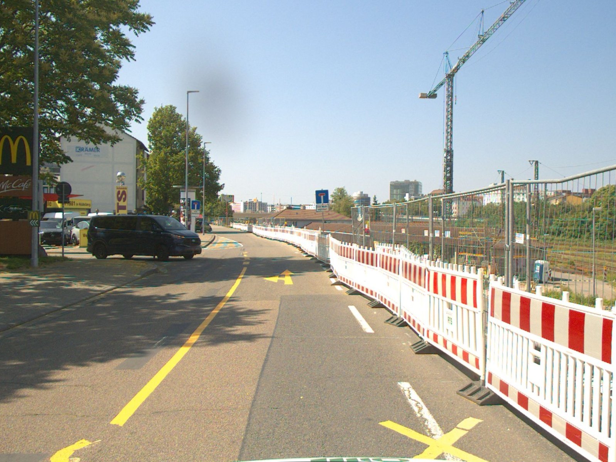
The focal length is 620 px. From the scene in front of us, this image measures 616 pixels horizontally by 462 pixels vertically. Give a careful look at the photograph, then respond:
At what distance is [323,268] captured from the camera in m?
22.1

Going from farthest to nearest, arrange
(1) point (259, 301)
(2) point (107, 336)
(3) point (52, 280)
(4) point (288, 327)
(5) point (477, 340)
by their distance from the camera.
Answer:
(3) point (52, 280), (1) point (259, 301), (4) point (288, 327), (2) point (107, 336), (5) point (477, 340)

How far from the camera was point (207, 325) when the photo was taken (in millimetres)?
9992

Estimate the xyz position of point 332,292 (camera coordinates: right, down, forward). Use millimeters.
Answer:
(578, 1380, 14711)

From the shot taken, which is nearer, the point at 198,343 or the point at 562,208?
the point at 562,208

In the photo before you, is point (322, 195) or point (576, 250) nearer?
point (576, 250)

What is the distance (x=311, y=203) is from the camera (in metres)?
28.5

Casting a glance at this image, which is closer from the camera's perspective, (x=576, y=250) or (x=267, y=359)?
(x=576, y=250)

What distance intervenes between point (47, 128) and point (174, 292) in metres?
11.0

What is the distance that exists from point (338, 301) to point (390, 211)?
246 cm

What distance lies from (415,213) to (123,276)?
37.0ft

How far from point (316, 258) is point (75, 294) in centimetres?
1365

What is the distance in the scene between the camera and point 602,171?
180 inches

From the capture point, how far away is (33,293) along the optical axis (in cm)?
1442

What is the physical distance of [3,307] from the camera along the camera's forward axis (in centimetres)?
1216

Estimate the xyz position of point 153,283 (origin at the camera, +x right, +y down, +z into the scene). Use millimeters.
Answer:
(-4480, 1450, 18245)

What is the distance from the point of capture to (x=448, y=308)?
23.0ft

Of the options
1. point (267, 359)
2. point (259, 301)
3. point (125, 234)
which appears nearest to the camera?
point (267, 359)

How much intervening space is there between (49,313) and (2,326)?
1.60 meters

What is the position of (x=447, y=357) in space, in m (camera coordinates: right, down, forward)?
(1.66, 1.44, 7.38)

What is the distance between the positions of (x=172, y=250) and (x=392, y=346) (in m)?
20.2

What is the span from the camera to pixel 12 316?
11.1m

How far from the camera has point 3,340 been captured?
914 cm
